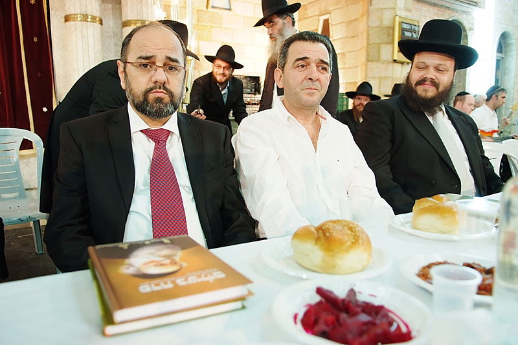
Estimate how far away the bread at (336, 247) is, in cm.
72.9
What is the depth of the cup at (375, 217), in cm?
96.4
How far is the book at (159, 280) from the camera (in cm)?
61.5
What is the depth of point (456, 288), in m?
0.484
